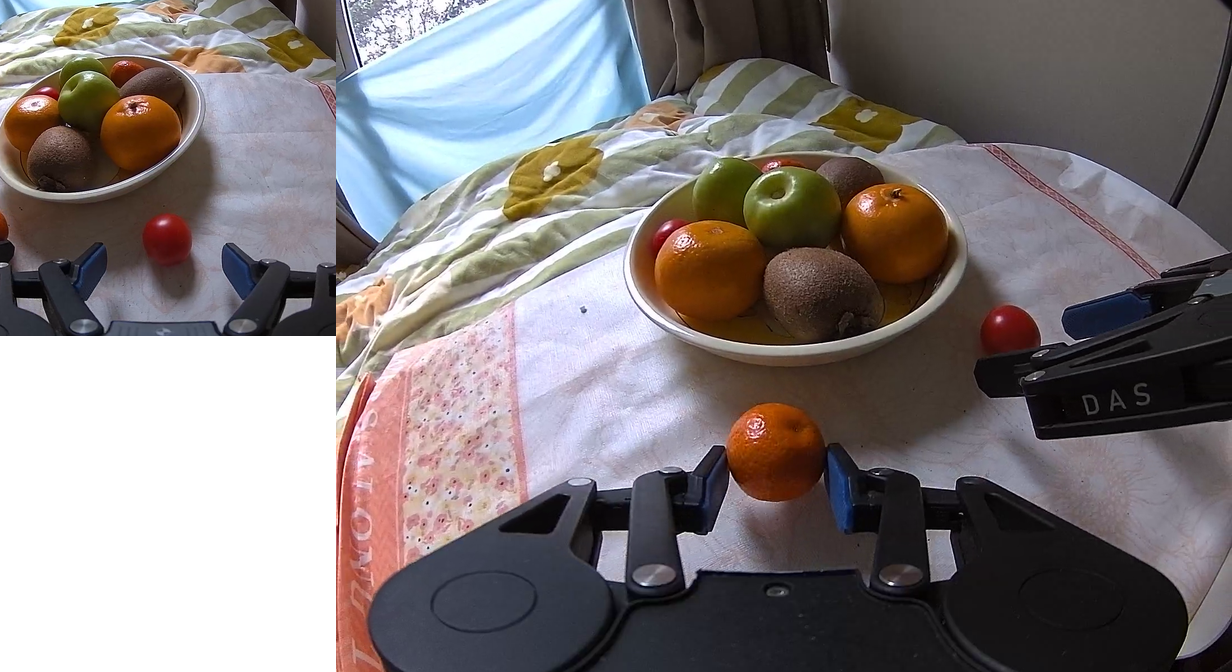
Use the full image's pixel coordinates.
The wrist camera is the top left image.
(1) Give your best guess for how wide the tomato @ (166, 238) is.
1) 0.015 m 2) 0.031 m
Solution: 2) 0.031 m
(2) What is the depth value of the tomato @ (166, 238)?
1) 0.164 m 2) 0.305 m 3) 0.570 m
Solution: 1) 0.164 m
